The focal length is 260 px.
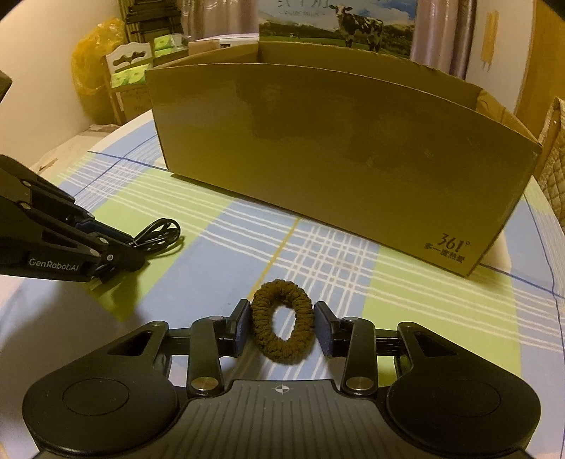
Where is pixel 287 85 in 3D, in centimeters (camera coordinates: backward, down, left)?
(-15.7, -10.8, -0.2)

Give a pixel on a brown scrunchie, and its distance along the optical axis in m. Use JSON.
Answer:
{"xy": [283, 320], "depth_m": 0.162}

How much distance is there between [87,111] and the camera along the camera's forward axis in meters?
1.195

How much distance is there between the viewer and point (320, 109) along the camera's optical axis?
0.524ft

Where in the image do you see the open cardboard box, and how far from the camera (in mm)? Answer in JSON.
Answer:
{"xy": [335, 155], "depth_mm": 180}

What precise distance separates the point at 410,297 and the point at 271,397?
0.536 feet

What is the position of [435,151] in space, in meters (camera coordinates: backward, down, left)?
(-0.140, -0.059, -0.095)

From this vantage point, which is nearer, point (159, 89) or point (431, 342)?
point (431, 342)

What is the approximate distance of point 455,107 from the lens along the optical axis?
0.114m

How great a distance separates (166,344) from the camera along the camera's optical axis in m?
0.074

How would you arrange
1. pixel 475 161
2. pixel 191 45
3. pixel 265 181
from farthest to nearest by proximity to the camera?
pixel 191 45 > pixel 265 181 > pixel 475 161

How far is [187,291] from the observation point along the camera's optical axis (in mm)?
186

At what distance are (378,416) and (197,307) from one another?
0.155m

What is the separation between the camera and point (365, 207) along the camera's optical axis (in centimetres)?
20.0

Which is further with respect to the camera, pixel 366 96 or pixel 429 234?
pixel 429 234

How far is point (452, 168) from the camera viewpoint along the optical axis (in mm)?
140

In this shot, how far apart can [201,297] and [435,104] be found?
0.661 ft

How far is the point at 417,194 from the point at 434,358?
137 mm

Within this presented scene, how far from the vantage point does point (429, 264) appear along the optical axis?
20.4cm
